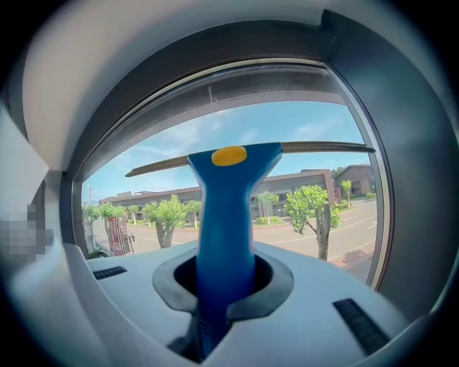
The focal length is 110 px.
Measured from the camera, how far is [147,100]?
7.42 inches

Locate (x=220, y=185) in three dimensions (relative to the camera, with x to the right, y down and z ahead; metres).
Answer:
(-0.004, -0.001, 0.088)

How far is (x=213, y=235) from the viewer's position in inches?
2.66

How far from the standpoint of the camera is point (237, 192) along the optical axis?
8.2 cm

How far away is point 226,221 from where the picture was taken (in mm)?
71

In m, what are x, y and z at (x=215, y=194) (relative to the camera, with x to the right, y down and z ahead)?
(-0.008, 0.007, 0.083)

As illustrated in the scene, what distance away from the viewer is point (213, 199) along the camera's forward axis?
0.08 metres

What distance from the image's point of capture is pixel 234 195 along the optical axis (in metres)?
0.08

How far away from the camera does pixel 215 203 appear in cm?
7.9

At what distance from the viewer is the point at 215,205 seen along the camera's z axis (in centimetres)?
7.8

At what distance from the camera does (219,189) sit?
0.279ft
